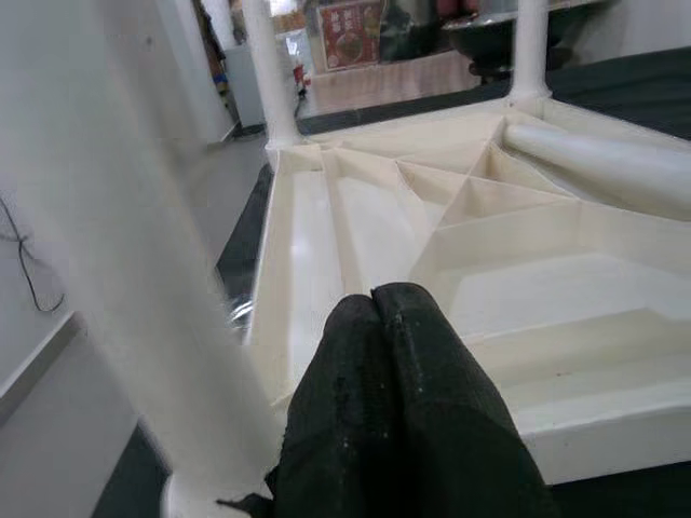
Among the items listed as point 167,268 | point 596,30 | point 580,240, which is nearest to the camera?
point 167,268

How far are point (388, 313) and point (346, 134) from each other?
0.443 m

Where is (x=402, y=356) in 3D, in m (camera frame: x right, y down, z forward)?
(0.009, 0.016, 0.069)

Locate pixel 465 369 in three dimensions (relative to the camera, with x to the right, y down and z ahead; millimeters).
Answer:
(18, 17, 66)

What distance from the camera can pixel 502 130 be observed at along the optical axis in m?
0.447

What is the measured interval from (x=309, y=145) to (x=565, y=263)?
0.322m

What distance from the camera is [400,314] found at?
0.078 meters

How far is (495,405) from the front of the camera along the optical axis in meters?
0.063

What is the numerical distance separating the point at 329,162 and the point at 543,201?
0.247 metres

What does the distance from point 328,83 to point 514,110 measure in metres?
0.893

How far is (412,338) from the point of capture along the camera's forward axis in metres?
0.071

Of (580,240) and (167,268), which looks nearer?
(167,268)

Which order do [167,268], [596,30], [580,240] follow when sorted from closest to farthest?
[167,268]
[580,240]
[596,30]

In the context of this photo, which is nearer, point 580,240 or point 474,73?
point 580,240

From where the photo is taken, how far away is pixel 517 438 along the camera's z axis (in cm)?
6.2

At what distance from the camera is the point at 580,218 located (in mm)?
239

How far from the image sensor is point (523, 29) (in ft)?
1.692

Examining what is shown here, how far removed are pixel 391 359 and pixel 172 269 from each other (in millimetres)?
67

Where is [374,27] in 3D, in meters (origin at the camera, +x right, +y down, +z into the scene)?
(0.077, -0.646, 1.229)

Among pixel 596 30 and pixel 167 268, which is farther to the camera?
pixel 596 30

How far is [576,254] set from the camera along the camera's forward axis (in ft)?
0.791

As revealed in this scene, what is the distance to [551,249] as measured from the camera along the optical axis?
0.806 ft

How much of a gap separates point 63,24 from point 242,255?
281 millimetres
